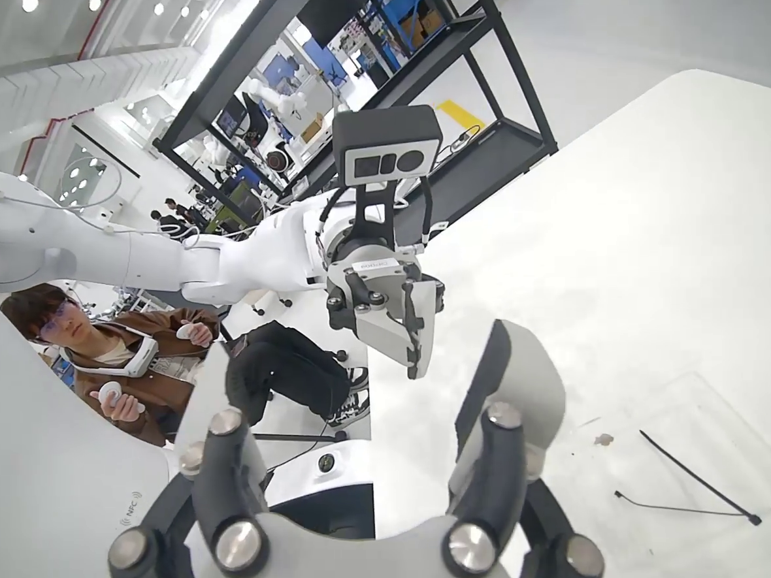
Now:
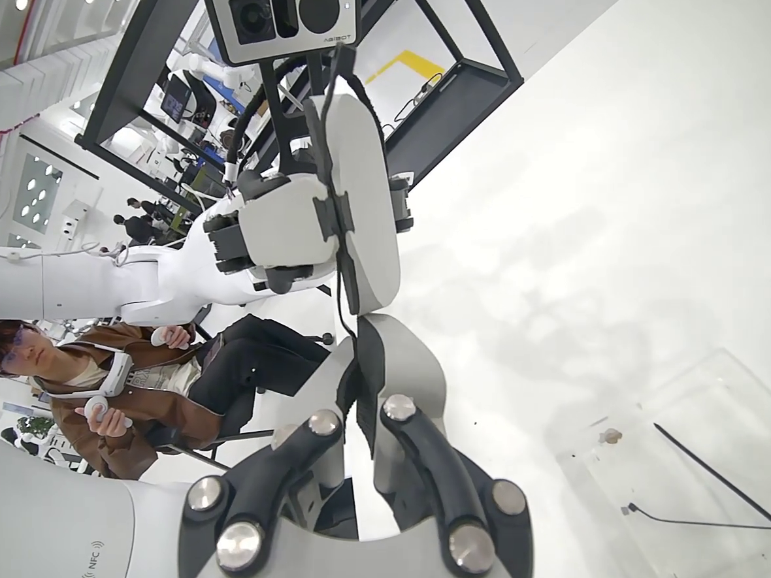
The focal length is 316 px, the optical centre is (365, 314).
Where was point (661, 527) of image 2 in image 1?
[641, 510]
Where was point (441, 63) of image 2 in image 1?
[481, 117]
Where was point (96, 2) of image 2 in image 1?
[163, 14]
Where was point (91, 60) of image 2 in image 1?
[151, 67]
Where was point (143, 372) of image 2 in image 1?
[166, 360]
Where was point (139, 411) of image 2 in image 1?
[156, 396]
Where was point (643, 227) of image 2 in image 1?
[643, 280]
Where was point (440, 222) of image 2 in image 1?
[472, 257]
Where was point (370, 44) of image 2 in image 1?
hidden
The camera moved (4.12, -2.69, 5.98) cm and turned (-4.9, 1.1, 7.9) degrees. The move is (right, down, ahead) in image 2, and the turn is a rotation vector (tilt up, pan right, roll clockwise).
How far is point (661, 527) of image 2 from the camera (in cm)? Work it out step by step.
Same point in image 1: (641, 510)
Lens distortion: too large to triangulate
Depth by eye ≈ 16.1 cm
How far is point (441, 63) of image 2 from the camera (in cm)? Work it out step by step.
Same point in image 1: (481, 117)
Lens distortion: too large to triangulate
Depth by eye ≈ 174.4 cm
